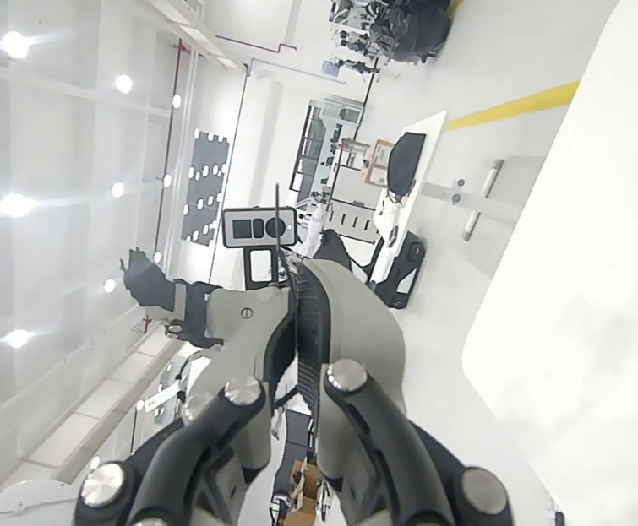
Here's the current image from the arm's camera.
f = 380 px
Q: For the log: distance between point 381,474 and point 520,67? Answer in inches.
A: Roughly 109.5 in in a straight line.
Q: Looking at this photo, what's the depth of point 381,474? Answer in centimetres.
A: Depth: 7.1 cm.
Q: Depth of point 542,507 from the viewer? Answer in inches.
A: It's 50.4 in away.
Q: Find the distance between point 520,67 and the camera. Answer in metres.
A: Approximately 2.332 m.
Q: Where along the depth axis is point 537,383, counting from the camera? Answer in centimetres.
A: Maybe 47.8 cm.
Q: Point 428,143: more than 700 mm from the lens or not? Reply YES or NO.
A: YES.
